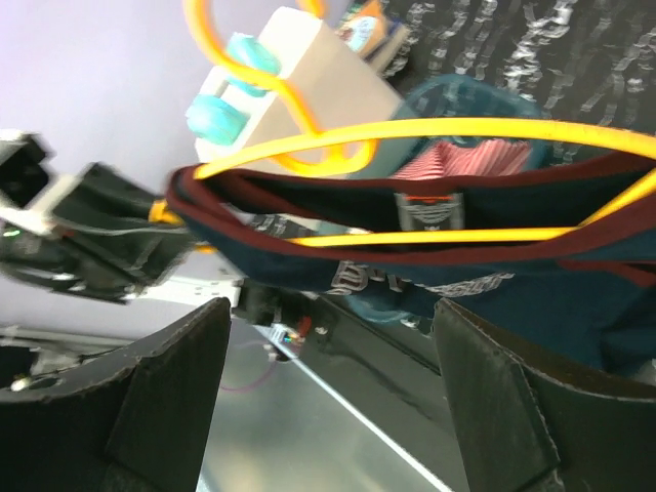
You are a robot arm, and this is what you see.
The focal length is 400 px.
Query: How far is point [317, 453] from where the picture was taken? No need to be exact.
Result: approx. 672 mm
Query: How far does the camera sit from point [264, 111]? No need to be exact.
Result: approx. 540 mm
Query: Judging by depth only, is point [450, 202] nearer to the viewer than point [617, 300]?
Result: yes
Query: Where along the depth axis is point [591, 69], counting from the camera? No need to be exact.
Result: approx. 543 mm
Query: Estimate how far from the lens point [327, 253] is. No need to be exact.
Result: approx. 282 mm
